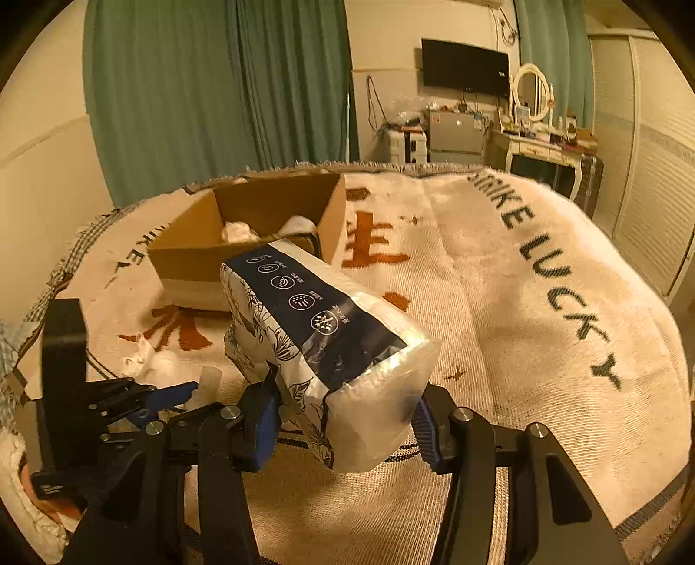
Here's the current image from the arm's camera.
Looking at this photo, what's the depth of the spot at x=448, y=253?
About 32.8 centimetres.
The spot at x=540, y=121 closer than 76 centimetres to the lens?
No.
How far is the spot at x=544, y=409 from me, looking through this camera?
About 12.6 centimetres.
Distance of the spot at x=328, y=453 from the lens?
About 9.2 centimetres.
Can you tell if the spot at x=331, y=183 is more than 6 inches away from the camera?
Yes.
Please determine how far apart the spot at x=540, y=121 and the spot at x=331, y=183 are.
About 234.7 centimetres.
